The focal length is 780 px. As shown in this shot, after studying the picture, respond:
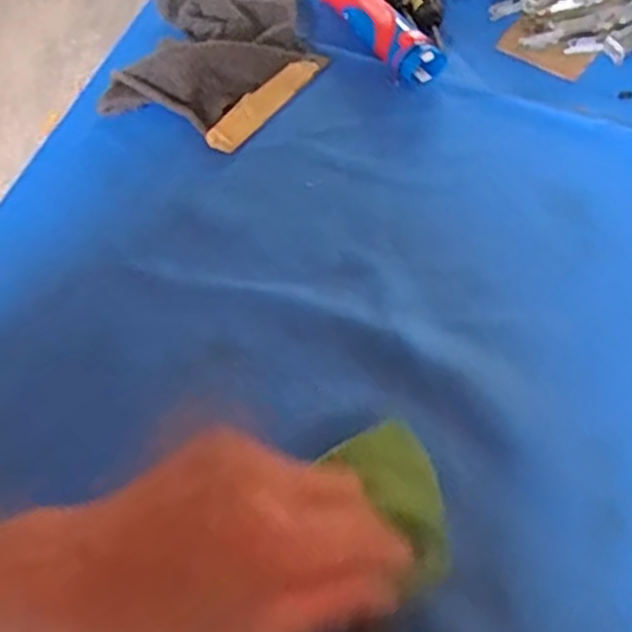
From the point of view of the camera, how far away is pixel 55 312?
0.495 metres

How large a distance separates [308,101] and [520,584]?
1.115 ft

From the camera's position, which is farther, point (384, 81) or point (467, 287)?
point (384, 81)

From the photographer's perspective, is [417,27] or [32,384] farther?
[417,27]

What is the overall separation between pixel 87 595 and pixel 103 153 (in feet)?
1.054

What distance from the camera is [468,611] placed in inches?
15.30

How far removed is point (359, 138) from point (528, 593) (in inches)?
11.71

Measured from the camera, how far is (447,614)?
388 mm

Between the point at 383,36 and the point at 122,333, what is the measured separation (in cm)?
27.0

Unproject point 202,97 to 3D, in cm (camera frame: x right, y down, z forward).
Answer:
(-7.9, -15.3, 54.6)

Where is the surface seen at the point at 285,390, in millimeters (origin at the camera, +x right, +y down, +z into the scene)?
(-16, 41, 451)

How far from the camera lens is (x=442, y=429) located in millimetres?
435

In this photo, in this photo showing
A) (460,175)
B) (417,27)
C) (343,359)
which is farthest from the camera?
(417,27)

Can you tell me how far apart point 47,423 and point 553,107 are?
37.9 centimetres

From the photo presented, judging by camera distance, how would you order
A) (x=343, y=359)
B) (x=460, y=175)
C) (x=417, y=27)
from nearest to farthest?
(x=343, y=359) → (x=460, y=175) → (x=417, y=27)

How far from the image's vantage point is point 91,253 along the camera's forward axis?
50.6 centimetres

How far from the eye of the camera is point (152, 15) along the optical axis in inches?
23.60

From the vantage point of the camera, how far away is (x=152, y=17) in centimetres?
59.9

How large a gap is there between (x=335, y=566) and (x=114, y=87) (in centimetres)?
37.8

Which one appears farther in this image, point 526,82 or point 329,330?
point 526,82

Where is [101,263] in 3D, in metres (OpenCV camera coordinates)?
(-0.131, -0.034, 0.501)

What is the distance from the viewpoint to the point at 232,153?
0.531 m

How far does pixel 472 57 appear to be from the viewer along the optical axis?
1.811 feet
